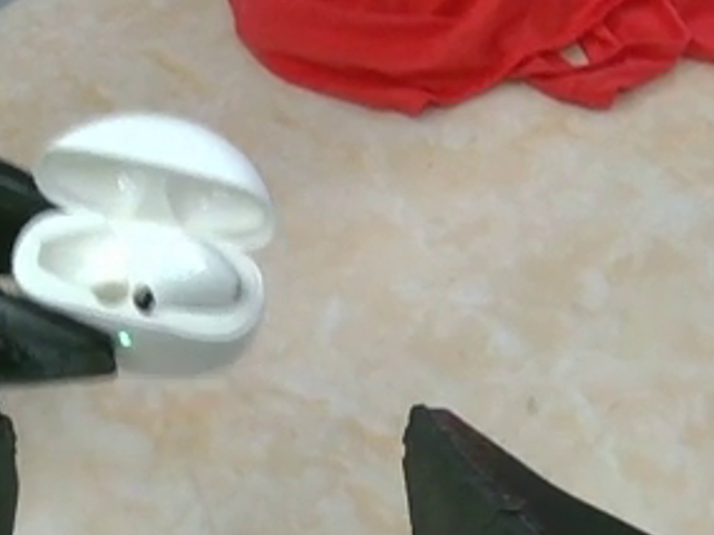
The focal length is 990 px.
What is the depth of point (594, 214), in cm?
53.4
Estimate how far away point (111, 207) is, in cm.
18.8
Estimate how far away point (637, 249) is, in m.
0.517
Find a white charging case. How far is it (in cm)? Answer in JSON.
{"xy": [159, 214], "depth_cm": 18.7}
